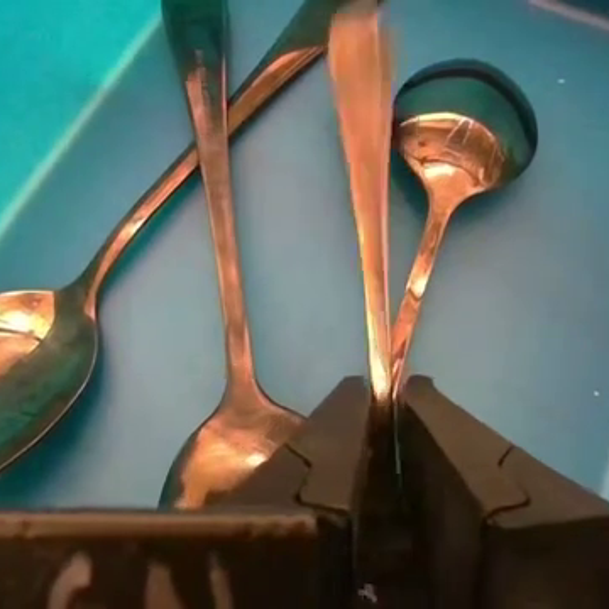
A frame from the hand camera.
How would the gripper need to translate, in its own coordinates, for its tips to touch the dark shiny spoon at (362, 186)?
left: 0.1 in; up: 1.4 in; forward: 1.7 in
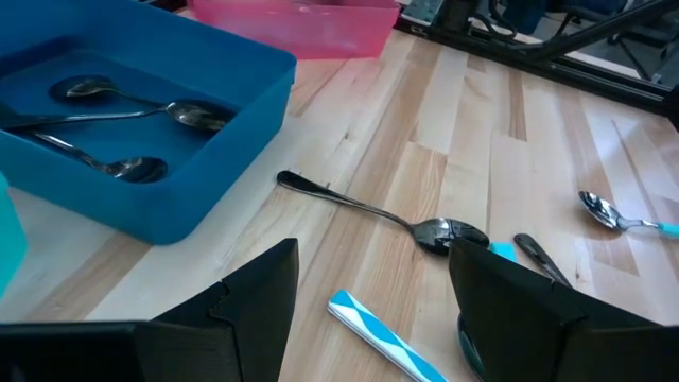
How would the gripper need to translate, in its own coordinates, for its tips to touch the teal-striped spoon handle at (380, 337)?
right: 0.4 in; down: 3.6 in; forward: 2.5 in
